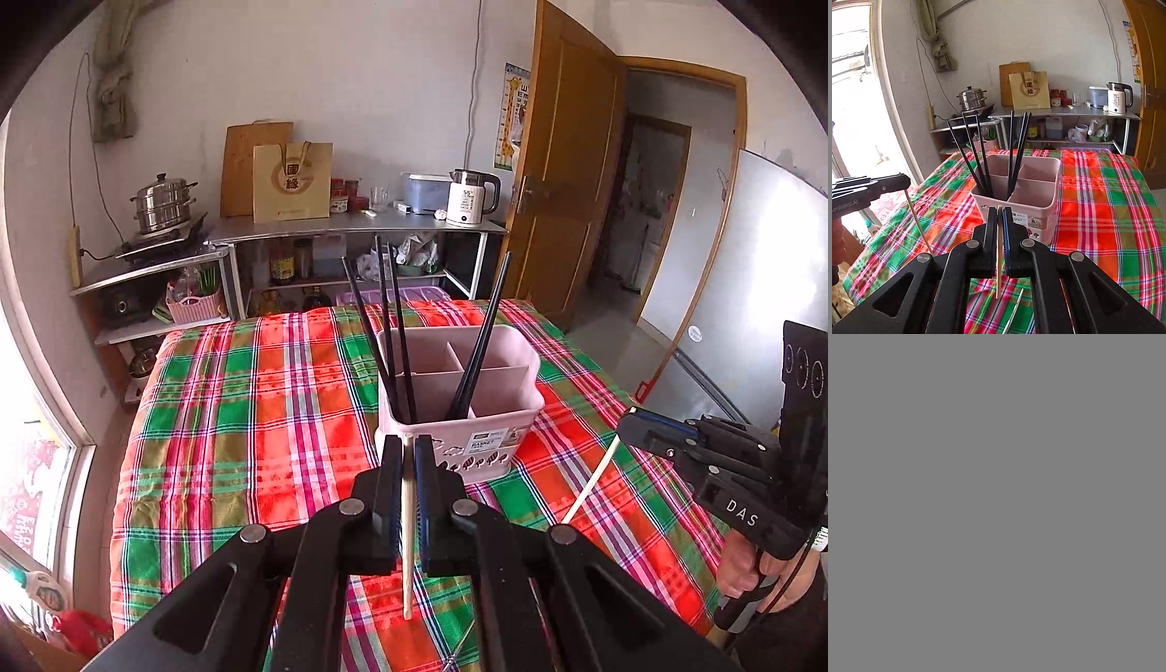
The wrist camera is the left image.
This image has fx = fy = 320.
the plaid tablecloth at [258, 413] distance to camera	36.9 centimetres
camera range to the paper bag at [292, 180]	101.2 centimetres
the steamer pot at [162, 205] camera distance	80.7 centimetres
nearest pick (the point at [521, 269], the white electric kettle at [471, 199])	the white electric kettle at [471, 199]
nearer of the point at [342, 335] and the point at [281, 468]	the point at [281, 468]
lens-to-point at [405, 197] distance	137.7 centimetres
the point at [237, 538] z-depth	6.1 centimetres
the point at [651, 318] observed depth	228.2 centimetres
